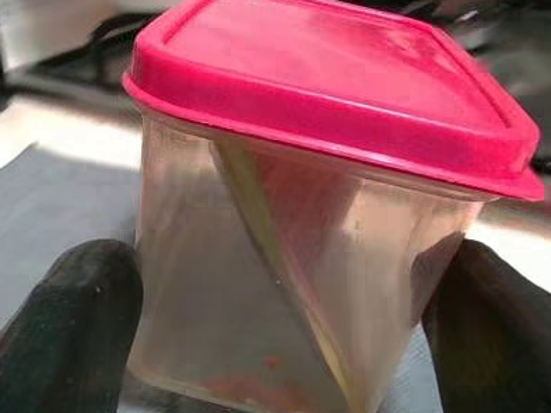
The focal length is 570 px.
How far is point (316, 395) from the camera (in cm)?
10.6
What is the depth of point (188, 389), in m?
0.11
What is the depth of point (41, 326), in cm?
6.8
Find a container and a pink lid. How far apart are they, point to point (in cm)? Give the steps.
Container: at (329, 144), depth ≈ 7.9 cm
Pink lid: at (350, 81), depth ≈ 8.5 cm
Difference across the image ≈ 1.1 cm
Depth difference = 8.5 − 7.9 = 0.6 cm
Total distance = √(difference across the image² + depth difference²) = √(1.1² + 0.6²) = 1.3 cm
